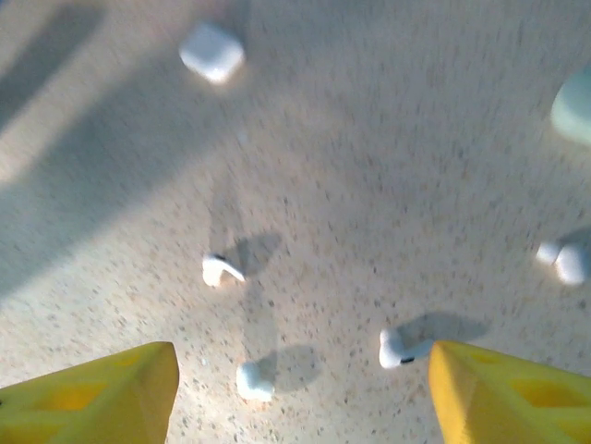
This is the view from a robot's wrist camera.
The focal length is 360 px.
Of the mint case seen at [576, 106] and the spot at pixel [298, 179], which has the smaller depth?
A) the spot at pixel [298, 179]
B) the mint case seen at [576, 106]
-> B
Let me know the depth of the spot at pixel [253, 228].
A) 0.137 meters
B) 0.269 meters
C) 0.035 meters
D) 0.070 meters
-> B
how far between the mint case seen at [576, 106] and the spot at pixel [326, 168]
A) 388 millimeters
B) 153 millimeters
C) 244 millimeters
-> B
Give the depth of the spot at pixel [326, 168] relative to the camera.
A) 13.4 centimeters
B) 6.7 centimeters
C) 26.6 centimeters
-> C
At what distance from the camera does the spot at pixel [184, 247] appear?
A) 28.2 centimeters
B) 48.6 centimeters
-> A
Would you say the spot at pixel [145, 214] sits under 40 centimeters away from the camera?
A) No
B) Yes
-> B
